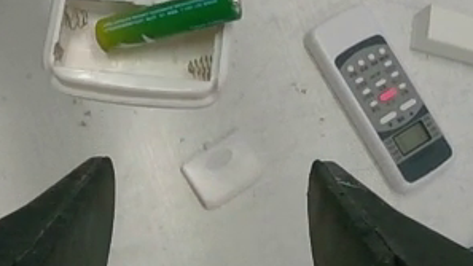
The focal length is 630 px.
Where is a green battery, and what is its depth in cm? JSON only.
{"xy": [218, 5], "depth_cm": 17.4}
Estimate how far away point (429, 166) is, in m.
0.434
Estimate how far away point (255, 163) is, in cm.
42.4
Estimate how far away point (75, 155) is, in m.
0.401
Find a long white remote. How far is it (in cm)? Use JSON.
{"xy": [368, 80], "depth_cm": 44.0}
